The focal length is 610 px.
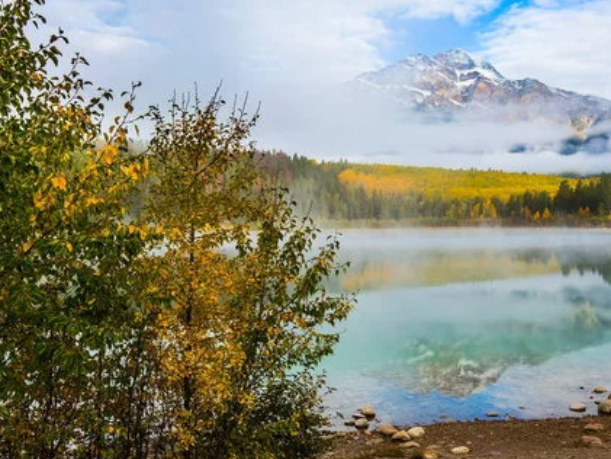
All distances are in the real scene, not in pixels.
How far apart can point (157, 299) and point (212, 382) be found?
1.59 m

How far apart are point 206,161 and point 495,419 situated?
19.8 meters

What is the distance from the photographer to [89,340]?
734 cm

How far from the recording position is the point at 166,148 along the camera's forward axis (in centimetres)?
1140

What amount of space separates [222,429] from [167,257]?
3485mm

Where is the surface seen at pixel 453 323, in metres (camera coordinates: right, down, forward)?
(12.90, 8.15, 52.17)

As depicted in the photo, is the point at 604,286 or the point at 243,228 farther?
the point at 604,286

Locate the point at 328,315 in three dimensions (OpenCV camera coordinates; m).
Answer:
(0.48, 1.73, 12.22)

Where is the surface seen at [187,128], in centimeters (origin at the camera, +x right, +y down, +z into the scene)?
(-219, -190, 1148)

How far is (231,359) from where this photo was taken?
9875 mm

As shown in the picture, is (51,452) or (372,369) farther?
(372,369)

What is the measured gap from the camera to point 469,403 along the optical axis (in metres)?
28.7

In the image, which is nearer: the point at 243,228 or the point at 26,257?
the point at 26,257

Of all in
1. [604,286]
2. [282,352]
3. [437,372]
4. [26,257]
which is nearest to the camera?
[26,257]

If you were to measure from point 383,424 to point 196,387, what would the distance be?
620 inches

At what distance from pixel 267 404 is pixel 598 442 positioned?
13.6m

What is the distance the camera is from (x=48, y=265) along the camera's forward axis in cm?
757

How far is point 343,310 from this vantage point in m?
12.0

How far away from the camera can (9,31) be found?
26.2 ft

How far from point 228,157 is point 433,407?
2049 cm

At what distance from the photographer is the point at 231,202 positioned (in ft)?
37.8

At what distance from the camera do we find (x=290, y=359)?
1161cm

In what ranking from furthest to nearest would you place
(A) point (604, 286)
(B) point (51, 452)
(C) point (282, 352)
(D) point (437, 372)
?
1. (A) point (604, 286)
2. (D) point (437, 372)
3. (C) point (282, 352)
4. (B) point (51, 452)
